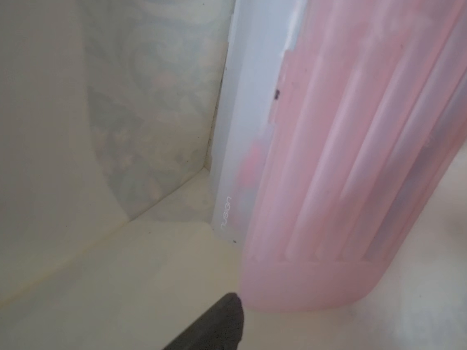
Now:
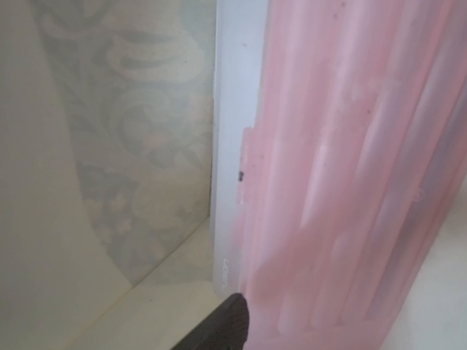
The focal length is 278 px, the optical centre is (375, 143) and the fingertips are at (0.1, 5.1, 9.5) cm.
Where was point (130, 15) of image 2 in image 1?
out of view
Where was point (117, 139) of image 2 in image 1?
[128, 71]
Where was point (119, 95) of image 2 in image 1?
[135, 27]
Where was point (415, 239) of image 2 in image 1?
[418, 187]
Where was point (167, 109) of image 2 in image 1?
[179, 50]
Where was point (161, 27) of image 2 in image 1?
out of view
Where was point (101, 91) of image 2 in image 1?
[118, 19]
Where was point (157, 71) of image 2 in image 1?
[174, 9]
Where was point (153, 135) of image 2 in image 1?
[162, 73]
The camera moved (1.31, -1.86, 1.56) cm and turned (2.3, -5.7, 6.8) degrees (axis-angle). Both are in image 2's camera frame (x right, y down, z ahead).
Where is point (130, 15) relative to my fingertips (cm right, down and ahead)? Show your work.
In image 1: out of view, so can't triangulate
Depth by eye: about 15.2 cm
Right of the camera: about -13.4 cm
Down from the camera: about -6.6 cm
From the fingertips = (right, down, depth) - fingertips = (-13.4, -6.6, 15.2) - (0.1, 5.1, 9.5) = (-13.5, -11.7, 5.7) cm
Between the fingers? no
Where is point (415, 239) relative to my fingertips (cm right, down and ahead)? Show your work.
In image 1: (418, 187)
Lens distortion: small
Corrected for the turn = (418, 187) rotated by (-2.3, 5.7, -6.8) degrees = (453, 192)
Disparity in y = 192 - 239 = -47 px
Pixels from centre = 192 - 143 = 49 px
Depth = (focal length * move down - pixels from centre * move ahead) / disparity = (278 * (-1.86) - 49 * 1.56) / (-47) = (-517.08 - 76.44) / (-47) = -593.52 / (-47) = 12.6 cm
Right of the camera: about 1.8 cm
Down from the camera: about 4.1 cm
From the fingertips = (right, down, depth) - fingertips = (1.8, 4.1, 12.6) - (0.1, 5.1, 9.5) = (1.7, -1.0, 3.1) cm
Between the fingers? no
